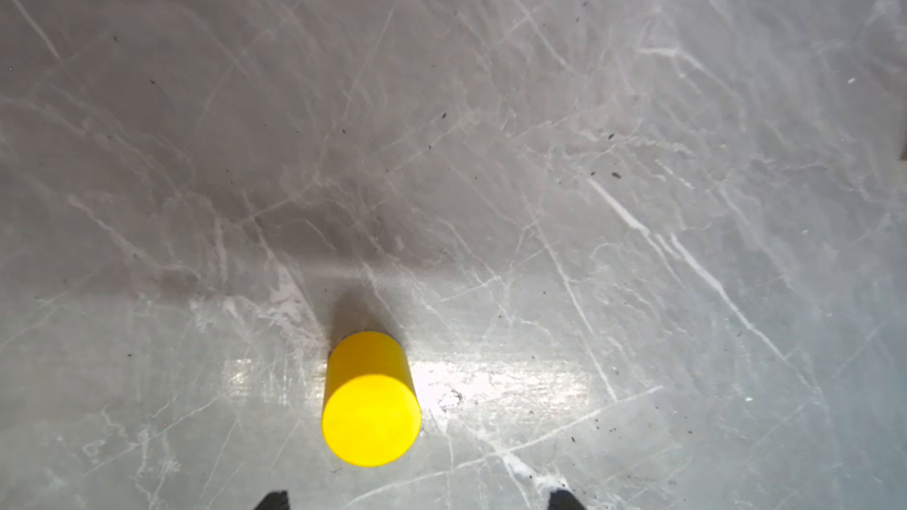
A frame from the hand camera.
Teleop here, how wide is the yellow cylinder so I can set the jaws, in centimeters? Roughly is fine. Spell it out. three centimetres
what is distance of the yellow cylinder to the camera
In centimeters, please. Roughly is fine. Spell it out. twelve centimetres
